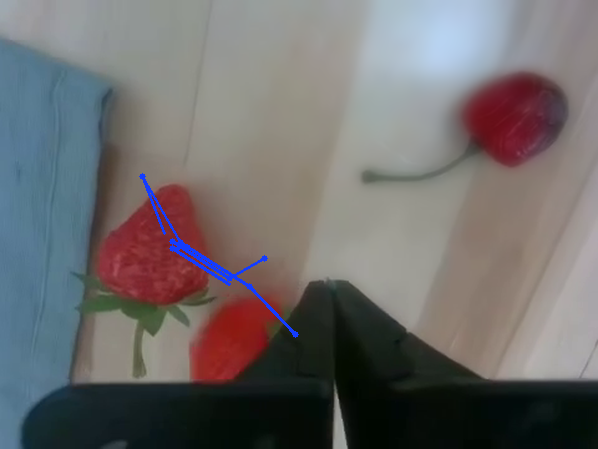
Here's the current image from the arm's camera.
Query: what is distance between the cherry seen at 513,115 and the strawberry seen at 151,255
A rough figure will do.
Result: About 0.11 m.
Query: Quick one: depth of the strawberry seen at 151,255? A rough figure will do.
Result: About 0.11 m.
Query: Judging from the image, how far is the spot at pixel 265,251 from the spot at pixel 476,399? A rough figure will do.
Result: About 0.10 m.
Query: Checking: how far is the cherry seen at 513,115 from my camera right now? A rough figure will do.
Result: About 0.11 m.
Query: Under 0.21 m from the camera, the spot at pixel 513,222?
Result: Yes.
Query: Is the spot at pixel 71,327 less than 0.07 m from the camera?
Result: No.
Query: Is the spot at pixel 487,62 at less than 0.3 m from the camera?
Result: Yes.
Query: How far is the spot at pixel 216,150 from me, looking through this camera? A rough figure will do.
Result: About 0.13 m.
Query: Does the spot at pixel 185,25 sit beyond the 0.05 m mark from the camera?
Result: Yes.
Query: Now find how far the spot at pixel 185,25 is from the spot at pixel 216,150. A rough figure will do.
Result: About 0.04 m.
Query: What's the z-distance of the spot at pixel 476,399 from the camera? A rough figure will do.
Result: About 0.04 m.
